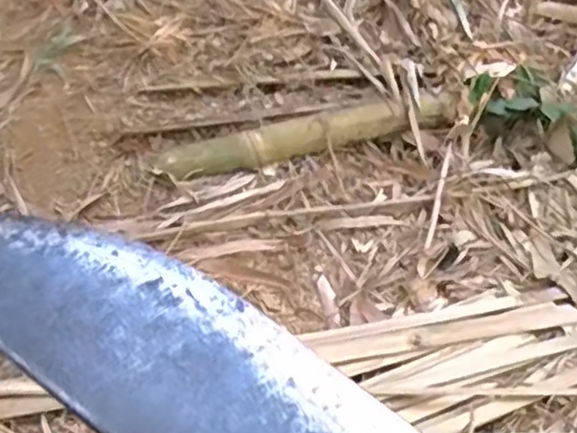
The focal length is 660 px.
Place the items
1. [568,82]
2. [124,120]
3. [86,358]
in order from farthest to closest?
1. [568,82]
2. [124,120]
3. [86,358]

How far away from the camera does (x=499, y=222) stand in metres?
1.113

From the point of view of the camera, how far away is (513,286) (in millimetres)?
1020

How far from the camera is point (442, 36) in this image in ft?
4.024

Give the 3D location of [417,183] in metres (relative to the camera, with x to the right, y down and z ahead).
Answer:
(0.223, -0.057, 1.137)

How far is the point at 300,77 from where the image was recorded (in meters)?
1.165

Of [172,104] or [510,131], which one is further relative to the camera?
[510,131]

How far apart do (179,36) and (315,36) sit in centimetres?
24.6

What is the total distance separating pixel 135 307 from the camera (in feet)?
0.394

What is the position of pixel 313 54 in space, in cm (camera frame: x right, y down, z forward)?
(4.6, -29.2, 119.1)

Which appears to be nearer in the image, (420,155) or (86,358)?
(86,358)

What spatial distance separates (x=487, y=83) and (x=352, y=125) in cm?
26.1

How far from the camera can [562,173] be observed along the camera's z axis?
1.173 metres

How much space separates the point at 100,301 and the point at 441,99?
3.665ft

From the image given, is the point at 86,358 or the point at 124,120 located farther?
the point at 124,120

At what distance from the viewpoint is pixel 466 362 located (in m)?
0.888

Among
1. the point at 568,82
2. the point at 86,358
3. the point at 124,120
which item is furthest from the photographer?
the point at 568,82

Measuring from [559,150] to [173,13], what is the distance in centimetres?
72.8

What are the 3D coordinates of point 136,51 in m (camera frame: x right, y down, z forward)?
(-0.261, -0.282, 1.135)

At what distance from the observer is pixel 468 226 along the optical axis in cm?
108.8

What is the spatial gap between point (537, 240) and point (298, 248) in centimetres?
39.7

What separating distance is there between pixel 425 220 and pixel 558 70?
394 mm

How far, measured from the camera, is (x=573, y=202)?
1.153 metres
